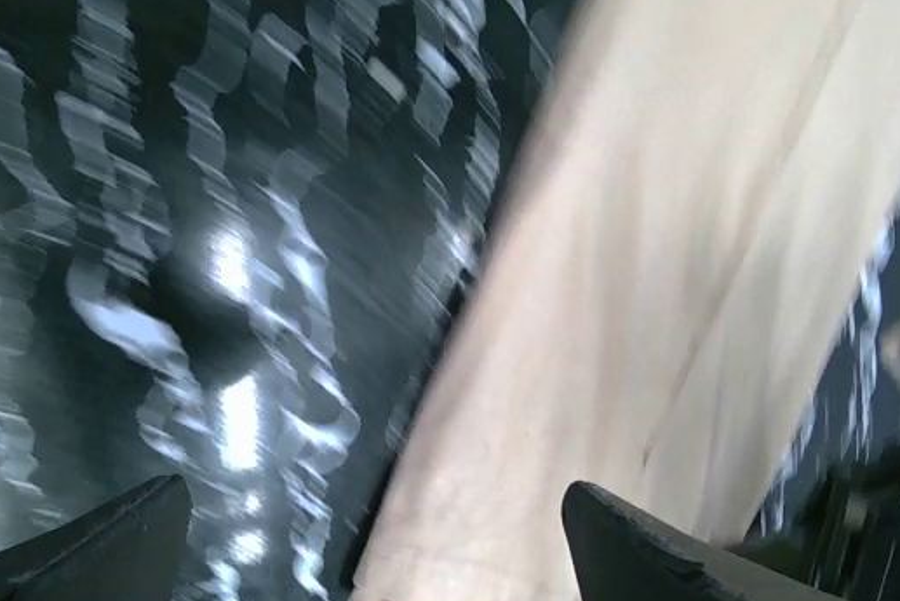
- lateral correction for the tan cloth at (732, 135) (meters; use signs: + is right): 0.158
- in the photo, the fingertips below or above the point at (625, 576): above
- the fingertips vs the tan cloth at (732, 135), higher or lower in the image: lower
